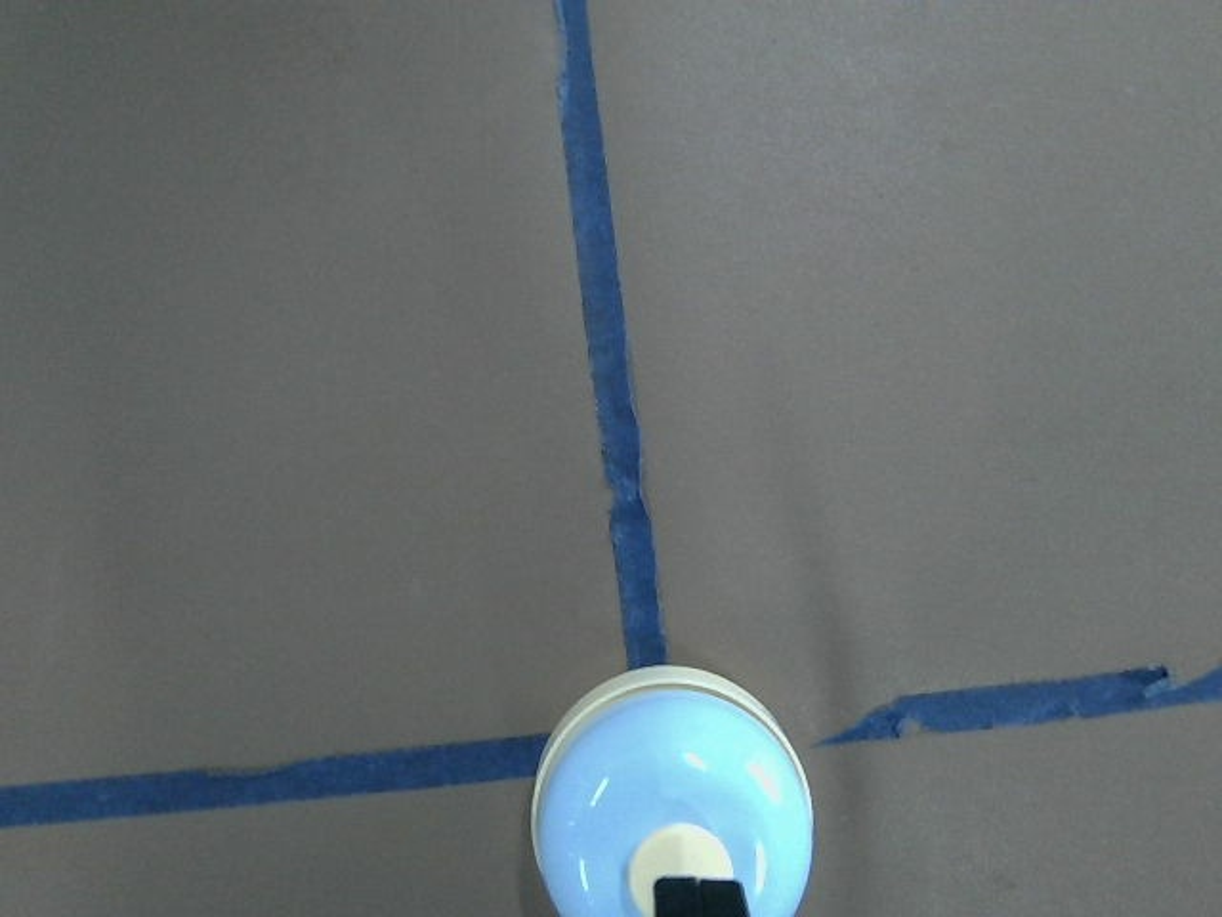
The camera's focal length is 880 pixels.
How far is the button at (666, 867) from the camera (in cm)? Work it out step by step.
True span ≈ 2.0 cm
Endpoints: (629, 885), (720, 841)
Span in pixels = √((720 − 629)² + (885 − 841)²) = 101 px
Depth = focal length × true span ÷ span in pixels = 880 × 2.0 ÷ 101 = 17.4 cm
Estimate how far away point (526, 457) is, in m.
0.217
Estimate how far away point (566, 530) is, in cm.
21.6
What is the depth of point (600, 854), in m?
0.177
